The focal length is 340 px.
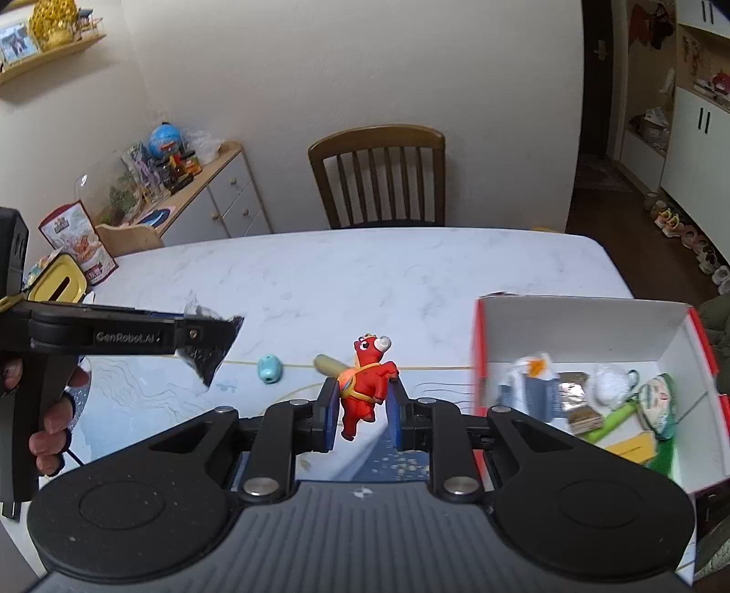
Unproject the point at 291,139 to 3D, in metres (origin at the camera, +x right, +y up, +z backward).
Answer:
(-0.259, 0.606, -1.131)

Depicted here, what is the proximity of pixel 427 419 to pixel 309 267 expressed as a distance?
0.502 m

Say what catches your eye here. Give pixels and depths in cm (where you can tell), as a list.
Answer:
- snack bag [78, 242]: 61.5 cm
- yellow-lidded container [59, 278]
- box [580, 329]: 32.1 cm
- teal trinket [270, 368]: 41.2 cm

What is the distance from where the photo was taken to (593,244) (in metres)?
0.502

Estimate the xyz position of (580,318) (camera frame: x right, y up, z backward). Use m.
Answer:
(0.233, -0.015, -0.312)

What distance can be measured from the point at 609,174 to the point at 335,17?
95.82 inches

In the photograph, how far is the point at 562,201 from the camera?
1.166m

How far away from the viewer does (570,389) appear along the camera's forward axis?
29.7 cm

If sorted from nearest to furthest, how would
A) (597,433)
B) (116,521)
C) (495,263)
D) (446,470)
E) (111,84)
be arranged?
(116,521) < (446,470) < (597,433) < (495,263) < (111,84)

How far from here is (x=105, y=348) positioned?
0.132m

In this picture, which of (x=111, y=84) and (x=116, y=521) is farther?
(x=111, y=84)

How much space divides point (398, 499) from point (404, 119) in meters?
1.197

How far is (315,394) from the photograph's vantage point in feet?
1.313

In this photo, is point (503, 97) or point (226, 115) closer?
point (503, 97)

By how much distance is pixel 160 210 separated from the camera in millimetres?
855

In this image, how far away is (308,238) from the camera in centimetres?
63.7

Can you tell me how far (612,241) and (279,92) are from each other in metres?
1.866

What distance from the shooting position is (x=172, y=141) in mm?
1015
